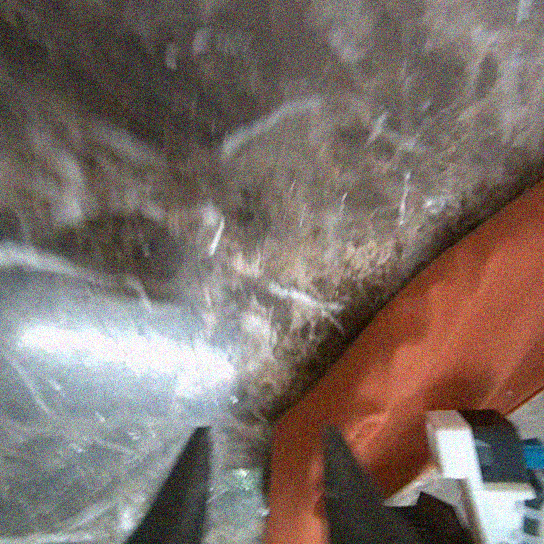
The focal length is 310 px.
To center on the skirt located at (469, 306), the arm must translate right.
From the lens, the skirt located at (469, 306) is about 16.6 cm away.
